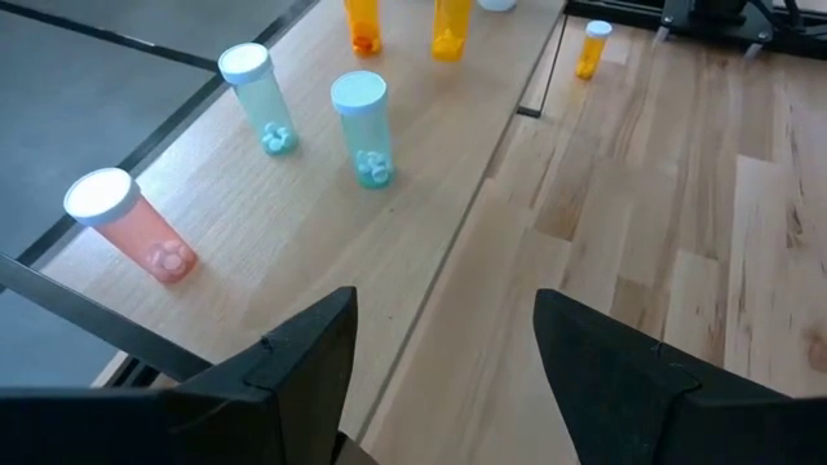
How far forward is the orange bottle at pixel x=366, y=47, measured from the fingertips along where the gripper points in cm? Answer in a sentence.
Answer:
In the pointing direction, the distance still to close between the jaws and the orange bottle at pixel x=366, y=47 is 24.3 cm.
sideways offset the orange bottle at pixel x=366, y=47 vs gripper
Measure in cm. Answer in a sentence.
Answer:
The left/right gap between the gripper fingers and the orange bottle at pixel x=366, y=47 measures 4.8 cm left.
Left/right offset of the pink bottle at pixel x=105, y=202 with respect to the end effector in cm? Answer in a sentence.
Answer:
Measured left/right from the fingertips, the pink bottle at pixel x=105, y=202 sits 13.4 cm left.
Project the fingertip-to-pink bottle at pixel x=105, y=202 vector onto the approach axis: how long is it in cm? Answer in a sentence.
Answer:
To be level with the pink bottle at pixel x=105, y=202, the gripper must still advance 6.3 cm.
